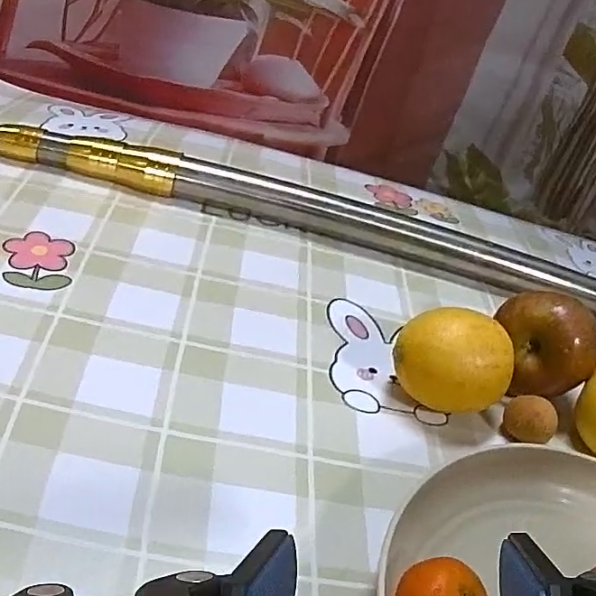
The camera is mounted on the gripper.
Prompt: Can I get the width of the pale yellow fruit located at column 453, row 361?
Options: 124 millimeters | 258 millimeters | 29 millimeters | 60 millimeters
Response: 60 millimeters

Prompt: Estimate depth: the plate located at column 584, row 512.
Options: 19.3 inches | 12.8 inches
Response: 12.8 inches

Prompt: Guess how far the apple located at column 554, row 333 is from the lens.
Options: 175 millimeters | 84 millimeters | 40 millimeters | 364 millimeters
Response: 364 millimeters

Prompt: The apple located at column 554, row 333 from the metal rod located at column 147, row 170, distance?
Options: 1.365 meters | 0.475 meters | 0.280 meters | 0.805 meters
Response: 0.280 meters

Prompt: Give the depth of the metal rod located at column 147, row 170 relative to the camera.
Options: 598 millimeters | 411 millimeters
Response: 411 millimeters

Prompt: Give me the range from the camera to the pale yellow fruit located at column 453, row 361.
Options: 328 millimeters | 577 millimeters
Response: 328 millimeters

